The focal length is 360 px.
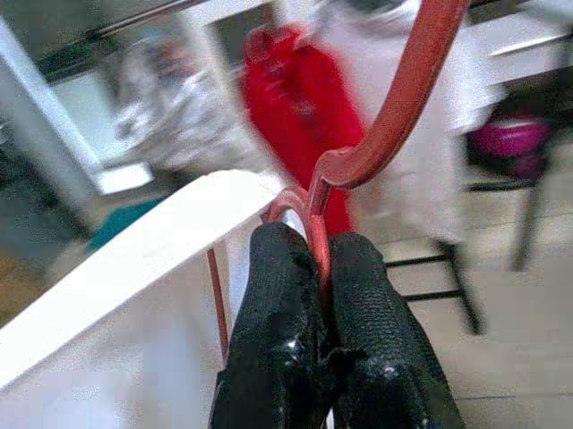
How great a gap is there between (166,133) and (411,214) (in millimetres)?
568

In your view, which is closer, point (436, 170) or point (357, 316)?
point (357, 316)

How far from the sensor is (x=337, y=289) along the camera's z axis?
69mm

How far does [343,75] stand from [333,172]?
0.597 meters

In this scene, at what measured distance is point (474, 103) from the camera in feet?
2.078

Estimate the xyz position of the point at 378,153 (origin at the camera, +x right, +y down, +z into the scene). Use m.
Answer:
(0.016, -0.010, 0.063)

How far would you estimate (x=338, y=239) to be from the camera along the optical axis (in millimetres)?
83

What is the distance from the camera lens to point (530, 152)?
78.4 centimetres

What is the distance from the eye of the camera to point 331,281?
0.073m

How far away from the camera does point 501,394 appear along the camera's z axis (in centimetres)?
79.6

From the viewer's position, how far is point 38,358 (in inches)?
5.36

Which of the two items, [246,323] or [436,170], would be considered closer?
[246,323]

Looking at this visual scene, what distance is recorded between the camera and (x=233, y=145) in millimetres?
701

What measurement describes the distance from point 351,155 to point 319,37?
768mm

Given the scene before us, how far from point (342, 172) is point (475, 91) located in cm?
67.2

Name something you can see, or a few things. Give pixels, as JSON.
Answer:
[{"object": "red hanger", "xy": [394, 117]}]

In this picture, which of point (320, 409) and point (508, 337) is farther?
point (508, 337)

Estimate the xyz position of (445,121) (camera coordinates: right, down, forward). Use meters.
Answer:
(0.288, -0.165, 0.655)
